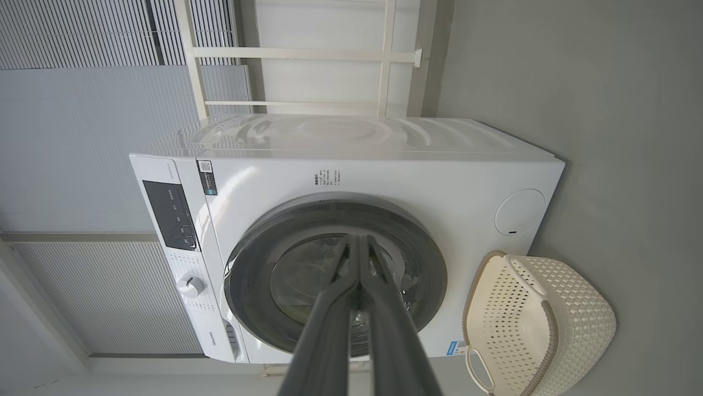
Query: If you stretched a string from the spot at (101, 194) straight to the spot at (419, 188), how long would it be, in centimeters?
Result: Best guess: 162.6 centimeters.
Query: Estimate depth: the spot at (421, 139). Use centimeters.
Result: 56.4 centimeters from the camera.
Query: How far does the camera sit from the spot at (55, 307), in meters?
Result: That's 1.638 meters.
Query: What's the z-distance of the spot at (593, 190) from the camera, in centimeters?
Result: It's about 43.5 centimeters away.
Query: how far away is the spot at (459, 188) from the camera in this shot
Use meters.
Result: That's 0.483 meters.
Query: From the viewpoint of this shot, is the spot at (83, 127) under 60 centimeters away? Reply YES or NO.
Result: NO
